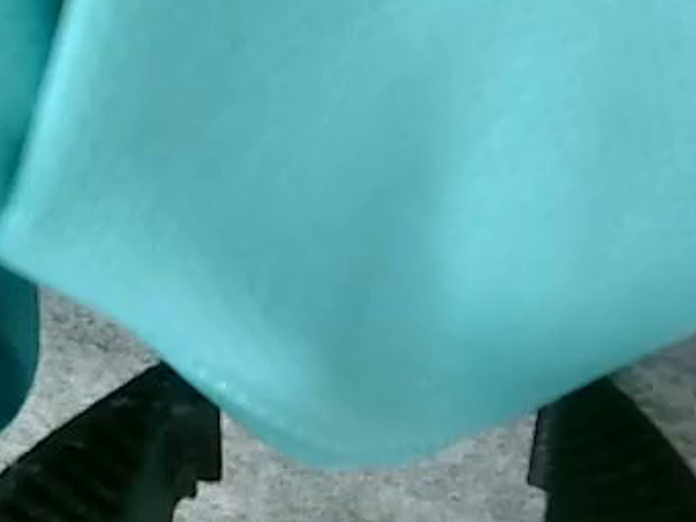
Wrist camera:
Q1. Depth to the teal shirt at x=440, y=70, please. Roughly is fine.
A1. around 8 centimeters

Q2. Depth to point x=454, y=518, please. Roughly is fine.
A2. around 15 centimeters

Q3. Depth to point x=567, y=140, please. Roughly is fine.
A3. around 8 centimeters

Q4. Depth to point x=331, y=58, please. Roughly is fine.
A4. around 8 centimeters

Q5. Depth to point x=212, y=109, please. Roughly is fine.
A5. around 7 centimeters

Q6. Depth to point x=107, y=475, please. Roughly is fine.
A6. around 10 centimeters

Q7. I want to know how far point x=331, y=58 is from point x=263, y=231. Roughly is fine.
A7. around 2 centimeters

